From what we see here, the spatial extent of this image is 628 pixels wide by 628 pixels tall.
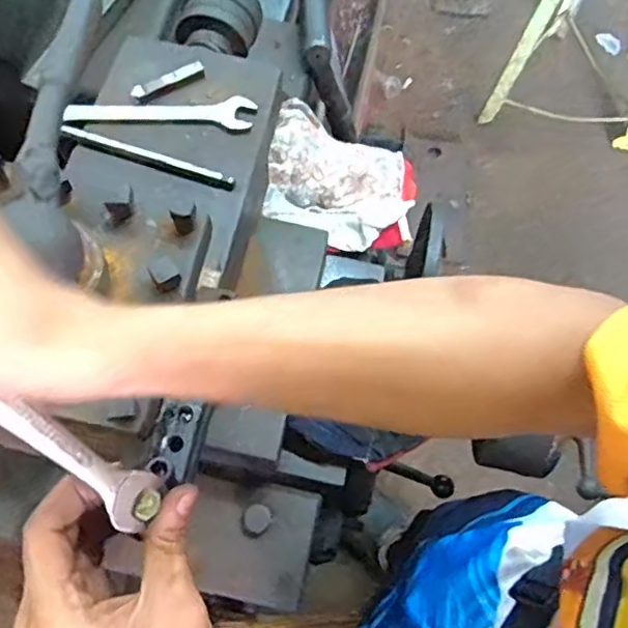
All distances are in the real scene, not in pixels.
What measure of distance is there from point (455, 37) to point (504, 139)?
0.36 metres

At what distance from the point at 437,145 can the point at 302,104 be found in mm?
1160

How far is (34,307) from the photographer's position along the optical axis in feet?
0.73

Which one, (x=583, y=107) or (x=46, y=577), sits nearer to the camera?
(x=46, y=577)

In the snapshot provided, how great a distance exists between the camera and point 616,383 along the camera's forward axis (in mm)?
272

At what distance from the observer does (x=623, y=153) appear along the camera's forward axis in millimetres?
1826

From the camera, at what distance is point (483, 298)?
297mm

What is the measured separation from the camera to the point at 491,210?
188.5cm

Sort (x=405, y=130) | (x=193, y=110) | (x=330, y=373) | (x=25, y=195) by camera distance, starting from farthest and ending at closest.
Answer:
(x=405, y=130) → (x=193, y=110) → (x=25, y=195) → (x=330, y=373)

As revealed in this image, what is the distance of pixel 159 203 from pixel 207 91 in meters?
0.11

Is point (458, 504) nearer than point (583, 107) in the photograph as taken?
Yes

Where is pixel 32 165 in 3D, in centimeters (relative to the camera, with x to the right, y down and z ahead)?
(-14.0, -7.4, 33.3)

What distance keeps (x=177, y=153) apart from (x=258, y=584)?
0.35 metres

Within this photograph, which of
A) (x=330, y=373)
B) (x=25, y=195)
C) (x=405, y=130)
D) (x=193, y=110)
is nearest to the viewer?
(x=330, y=373)

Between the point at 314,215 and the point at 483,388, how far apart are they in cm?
39.1

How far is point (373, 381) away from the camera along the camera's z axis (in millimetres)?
272

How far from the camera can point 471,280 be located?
30.9 cm

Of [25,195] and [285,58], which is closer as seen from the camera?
[25,195]

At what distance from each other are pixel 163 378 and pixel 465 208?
155.6 centimetres

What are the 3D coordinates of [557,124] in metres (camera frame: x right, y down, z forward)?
(0.654, -0.509, 1.797)

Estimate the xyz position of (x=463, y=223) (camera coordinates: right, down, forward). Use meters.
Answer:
(0.383, -0.232, 1.706)

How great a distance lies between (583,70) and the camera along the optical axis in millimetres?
1843

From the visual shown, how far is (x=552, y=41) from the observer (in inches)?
75.29
